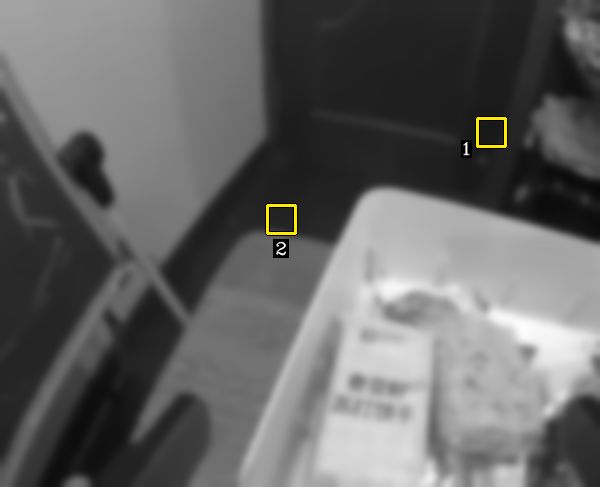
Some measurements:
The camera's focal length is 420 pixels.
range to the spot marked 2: 55.1in
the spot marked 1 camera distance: 50.3in
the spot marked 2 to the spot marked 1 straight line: 29.8in
